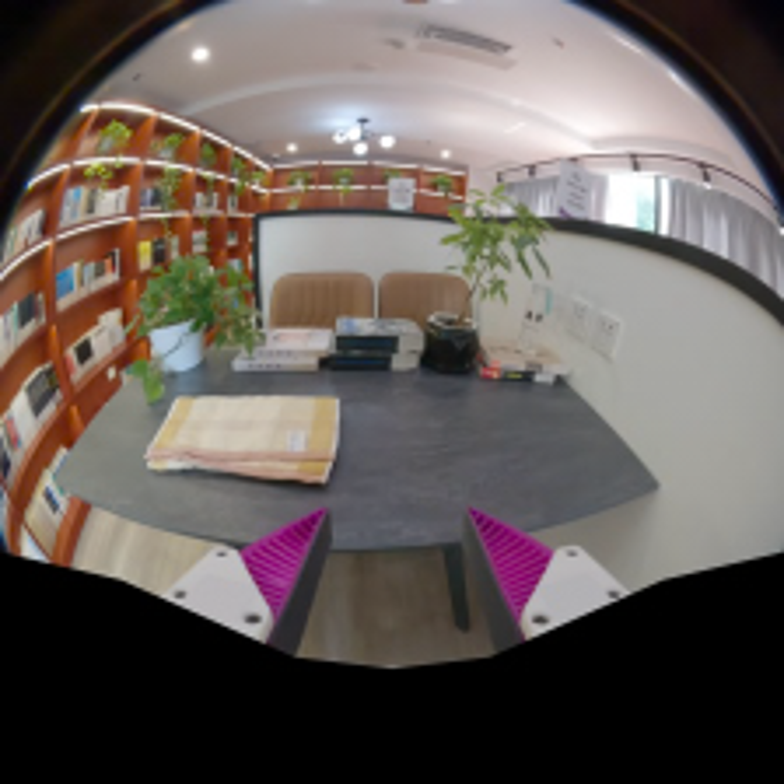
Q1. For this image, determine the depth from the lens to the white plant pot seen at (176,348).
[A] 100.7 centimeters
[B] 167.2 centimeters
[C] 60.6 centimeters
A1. C

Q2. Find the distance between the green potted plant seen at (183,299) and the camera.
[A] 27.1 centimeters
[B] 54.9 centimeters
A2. B

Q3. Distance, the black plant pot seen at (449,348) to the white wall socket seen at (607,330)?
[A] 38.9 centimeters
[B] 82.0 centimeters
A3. A

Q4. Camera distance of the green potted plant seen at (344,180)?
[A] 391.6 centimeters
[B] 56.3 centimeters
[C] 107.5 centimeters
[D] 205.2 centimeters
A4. A

